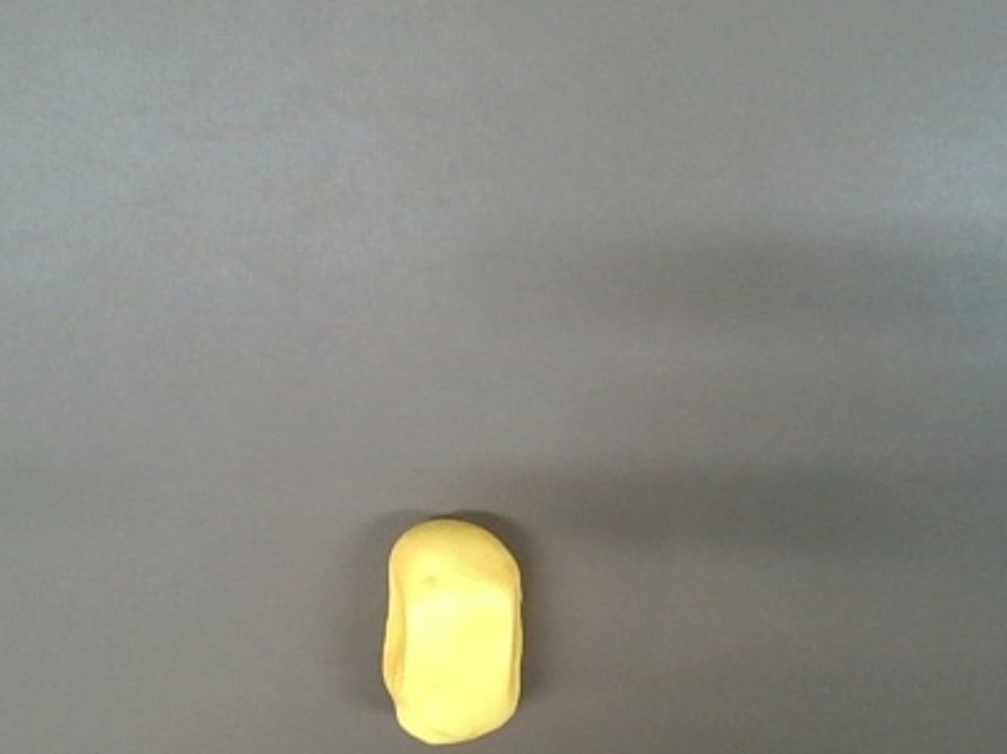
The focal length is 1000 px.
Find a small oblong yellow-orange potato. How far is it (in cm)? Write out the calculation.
Location: (451, 654)
Edge pixels: (453, 521), (453, 742)
Size in the image = 742 - 521 = 221 px
Actual size: about 8.7 cm
Distance = focal length * actual size / size in the image = 1000 * 8.7 / 221 = 39.4 cm
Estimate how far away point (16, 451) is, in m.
0.414
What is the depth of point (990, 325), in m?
0.387
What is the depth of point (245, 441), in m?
0.409
